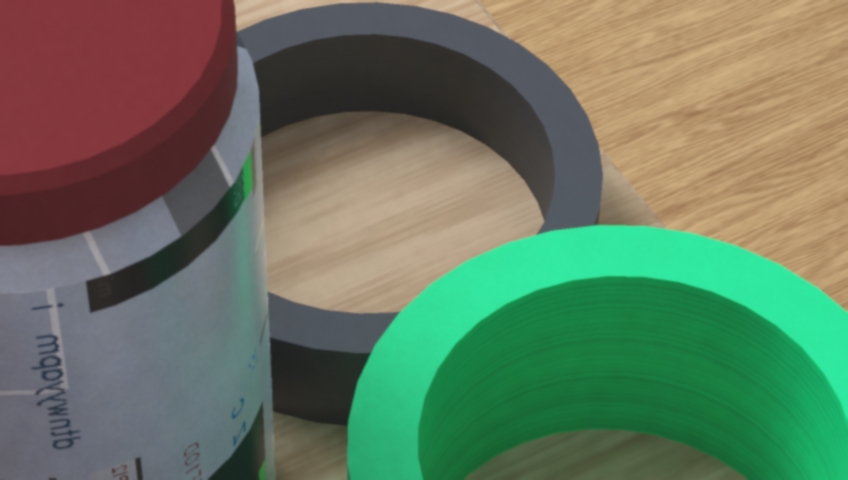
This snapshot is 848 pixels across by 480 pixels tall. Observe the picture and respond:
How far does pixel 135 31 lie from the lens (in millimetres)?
365

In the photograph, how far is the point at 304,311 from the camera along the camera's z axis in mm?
480

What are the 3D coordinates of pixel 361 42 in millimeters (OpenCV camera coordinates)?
(-13, -42, 531)

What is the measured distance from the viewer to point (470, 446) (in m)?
0.478

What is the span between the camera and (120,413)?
0.387 m

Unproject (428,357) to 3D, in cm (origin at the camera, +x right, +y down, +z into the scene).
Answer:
(0.1, 2.1, 44.3)

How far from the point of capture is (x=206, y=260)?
1.235 ft

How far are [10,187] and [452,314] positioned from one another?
122mm

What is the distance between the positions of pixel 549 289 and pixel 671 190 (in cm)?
130.7

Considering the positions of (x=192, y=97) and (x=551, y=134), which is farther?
(x=551, y=134)

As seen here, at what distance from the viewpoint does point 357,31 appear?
53.0 cm

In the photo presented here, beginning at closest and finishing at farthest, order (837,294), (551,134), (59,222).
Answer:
(59,222), (551,134), (837,294)

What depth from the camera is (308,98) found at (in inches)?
21.28

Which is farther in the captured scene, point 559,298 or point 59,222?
point 559,298

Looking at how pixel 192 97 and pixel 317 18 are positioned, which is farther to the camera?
pixel 317 18

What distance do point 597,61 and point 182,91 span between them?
148.8 centimetres

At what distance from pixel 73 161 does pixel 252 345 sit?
0.070m

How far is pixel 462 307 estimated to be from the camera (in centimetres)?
45.1

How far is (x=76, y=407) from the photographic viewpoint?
382 millimetres

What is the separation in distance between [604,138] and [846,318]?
1.336 meters

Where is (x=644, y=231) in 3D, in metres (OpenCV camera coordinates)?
(0.041, -0.002, 0.463)

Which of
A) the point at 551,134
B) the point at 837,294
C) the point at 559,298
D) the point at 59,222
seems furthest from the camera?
the point at 837,294

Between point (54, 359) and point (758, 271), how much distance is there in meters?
0.145
